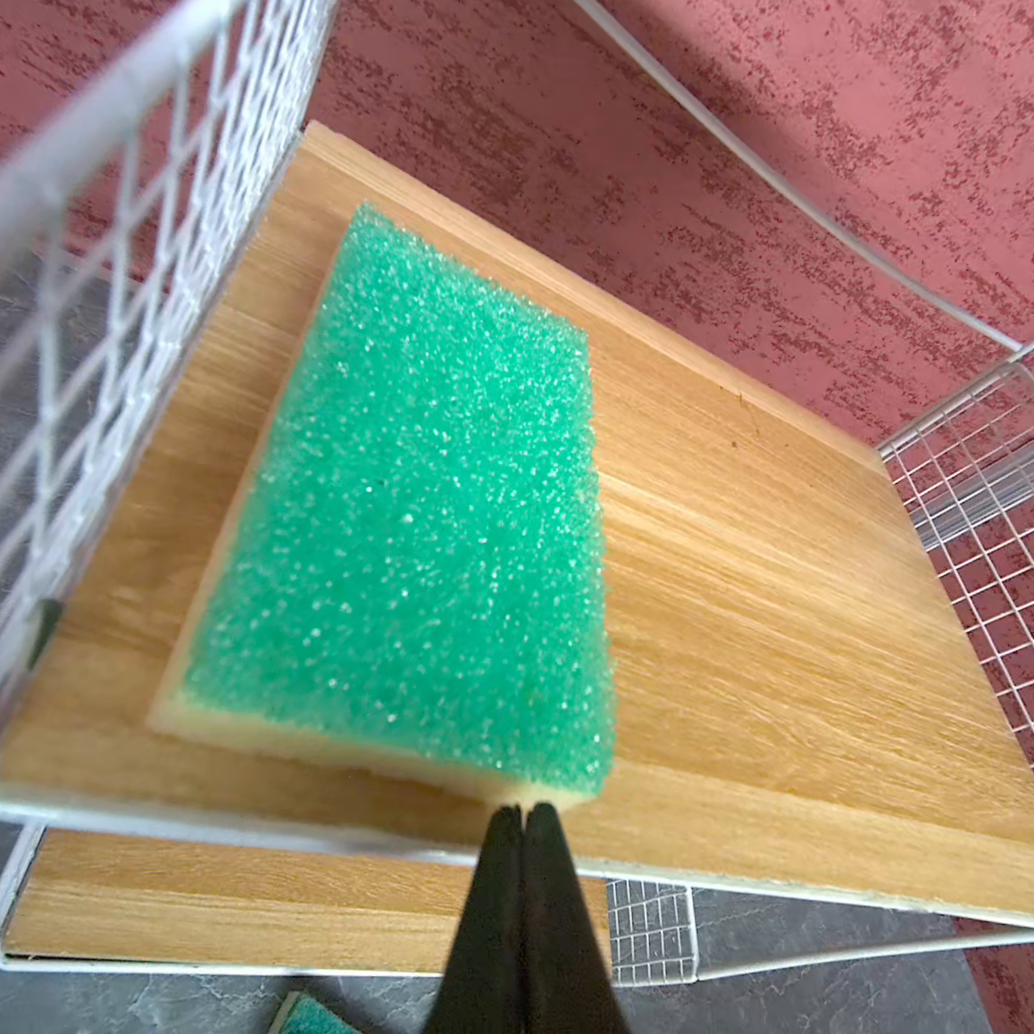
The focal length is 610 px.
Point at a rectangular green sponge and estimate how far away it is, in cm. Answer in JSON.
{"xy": [396, 636], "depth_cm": 9.2}
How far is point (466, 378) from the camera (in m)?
0.133
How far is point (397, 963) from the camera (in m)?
0.288
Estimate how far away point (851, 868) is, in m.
0.145
